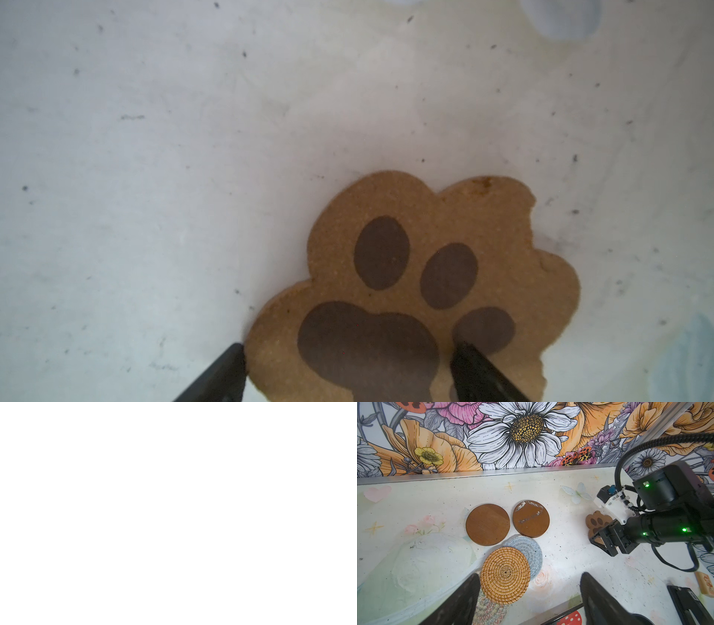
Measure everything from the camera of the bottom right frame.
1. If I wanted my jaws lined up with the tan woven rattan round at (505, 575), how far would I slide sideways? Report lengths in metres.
Looks like 0.054 metres to the left.
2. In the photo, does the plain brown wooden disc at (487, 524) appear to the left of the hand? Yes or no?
Yes.
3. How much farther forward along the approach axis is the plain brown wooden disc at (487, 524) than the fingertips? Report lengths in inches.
Approx. 8.5 inches.
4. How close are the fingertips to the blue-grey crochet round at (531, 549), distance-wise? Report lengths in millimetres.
About 233 millimetres straight-line.
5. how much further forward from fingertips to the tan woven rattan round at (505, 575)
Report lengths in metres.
That'd be 0.125 metres.
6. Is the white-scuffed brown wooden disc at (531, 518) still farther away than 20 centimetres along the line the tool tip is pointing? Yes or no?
Yes.
